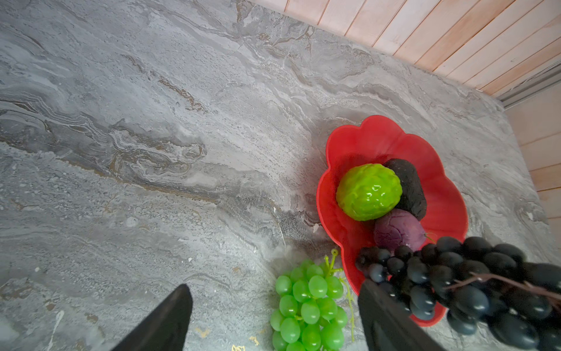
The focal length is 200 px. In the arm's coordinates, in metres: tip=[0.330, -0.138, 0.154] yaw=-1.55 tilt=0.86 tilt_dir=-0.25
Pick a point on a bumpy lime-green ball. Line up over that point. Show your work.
Bumpy lime-green ball: pixel (369, 190)
Going straight down, the gripper lands at: (234, 275)
Offset right in the picture ~ 0.145 m
Offset up in the picture ~ 0.086 m
Picture right, in the arm's axes = (cos(yaw), sin(yaw)) = (cos(-1.55), sin(-1.55)) = (0.021, -1.000)
Picture up, in the arm's axes = (-sin(yaw), cos(yaw)) = (1.000, 0.021)
Move = offset right * picture right + offset up * picture up = 0.145 * (0.021, -1.000) + 0.086 * (1.000, 0.021) = (0.089, -0.143) m
Goal = tip + move = (0.330, -0.138) + (0.089, -0.143) = (0.419, -0.281) m
Distance to move = sqrt(0.089**2 + (-0.143)**2) = 0.168 m
Lined up already (within 0.02 m)? 0.168 >= 0.02, so no
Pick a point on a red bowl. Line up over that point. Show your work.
Red bowl: pixel (377, 142)
Going straight down, the gripper lands at: (234, 275)
Offset right in the picture ~ 0.205 m
Offset up in the picture ~ 0.175 m
Picture right, in the arm's axes = (cos(yaw), sin(yaw)) = (cos(-1.55), sin(-1.55)) = (0.021, -1.000)
Picture up, in the arm's axes = (-sin(yaw), cos(yaw)) = (1.000, 0.021)
Move = offset right * picture right + offset up * picture up = 0.205 * (0.021, -1.000) + 0.175 * (1.000, 0.021) = (0.179, -0.201) m
Goal = tip + move = (0.330, -0.138) + (0.179, -0.201) = (0.509, -0.339) m
Distance to move = sqrt(0.179**2 + (-0.201)**2) = 0.269 m
Lined up already (within 0.02 m)? 0.269 >= 0.02, so no
